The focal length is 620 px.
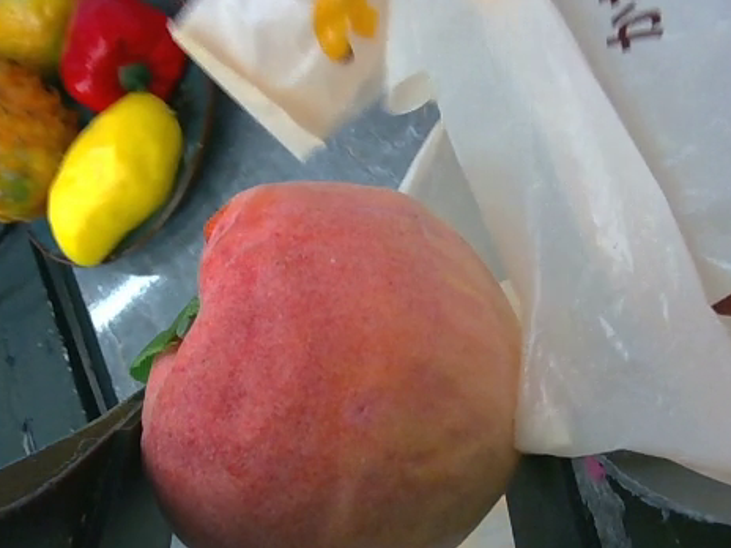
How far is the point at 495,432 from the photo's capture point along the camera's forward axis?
0.10m

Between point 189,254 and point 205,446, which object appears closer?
point 205,446

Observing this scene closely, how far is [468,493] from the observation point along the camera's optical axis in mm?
96

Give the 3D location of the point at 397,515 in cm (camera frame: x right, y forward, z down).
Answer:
(0.5, 9.0, 3.6)

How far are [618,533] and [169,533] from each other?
8.7cm

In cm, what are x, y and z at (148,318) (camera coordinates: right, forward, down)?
(-15.5, 43.6, 3.2)

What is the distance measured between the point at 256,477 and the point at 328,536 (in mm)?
14

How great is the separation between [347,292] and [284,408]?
20mm

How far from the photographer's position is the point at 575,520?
0.10 meters

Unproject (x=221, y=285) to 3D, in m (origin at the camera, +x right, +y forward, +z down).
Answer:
(-0.024, 0.102, 0.002)

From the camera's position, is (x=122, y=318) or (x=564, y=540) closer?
(x=564, y=540)

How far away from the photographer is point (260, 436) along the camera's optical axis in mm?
88

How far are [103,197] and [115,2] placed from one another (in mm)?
122

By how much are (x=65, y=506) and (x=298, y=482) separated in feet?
0.10

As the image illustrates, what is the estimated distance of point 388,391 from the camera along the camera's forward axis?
0.09 meters

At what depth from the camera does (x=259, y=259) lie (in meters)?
0.10

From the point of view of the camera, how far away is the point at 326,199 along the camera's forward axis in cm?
11.0

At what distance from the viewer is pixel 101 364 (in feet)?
1.50

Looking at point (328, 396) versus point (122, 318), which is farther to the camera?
point (122, 318)

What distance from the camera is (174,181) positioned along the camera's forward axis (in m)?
0.41
